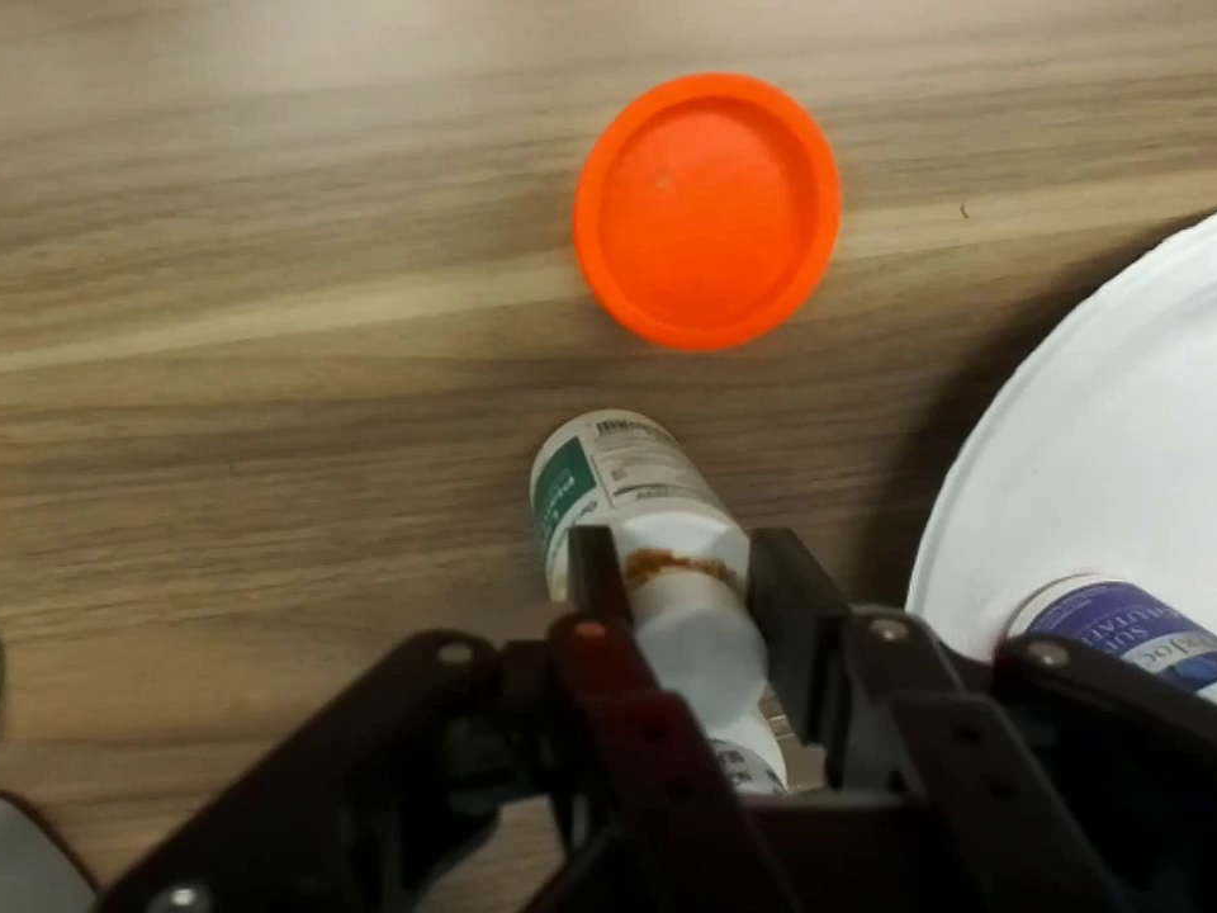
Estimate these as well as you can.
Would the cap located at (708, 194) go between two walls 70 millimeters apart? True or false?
True
